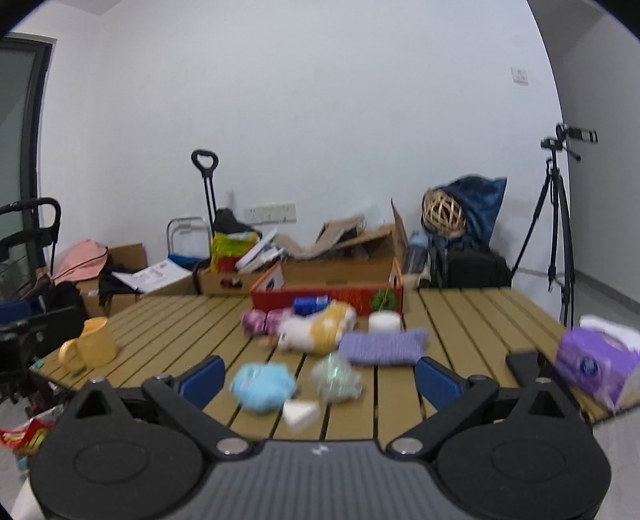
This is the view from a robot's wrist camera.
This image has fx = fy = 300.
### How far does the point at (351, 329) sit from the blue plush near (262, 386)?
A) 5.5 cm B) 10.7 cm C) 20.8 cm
C

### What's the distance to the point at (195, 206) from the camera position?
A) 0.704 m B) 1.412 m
B

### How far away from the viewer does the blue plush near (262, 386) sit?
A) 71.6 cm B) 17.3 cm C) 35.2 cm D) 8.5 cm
C

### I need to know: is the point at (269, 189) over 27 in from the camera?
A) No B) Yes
B

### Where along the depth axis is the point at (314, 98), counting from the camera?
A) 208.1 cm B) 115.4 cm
B

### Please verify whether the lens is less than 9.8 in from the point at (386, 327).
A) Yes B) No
B

